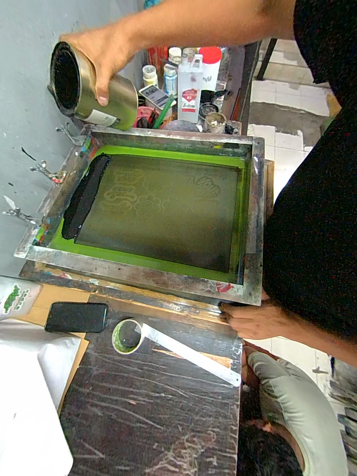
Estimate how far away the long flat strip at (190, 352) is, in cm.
48.3
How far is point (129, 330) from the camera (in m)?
0.447
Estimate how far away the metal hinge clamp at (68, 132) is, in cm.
45.4
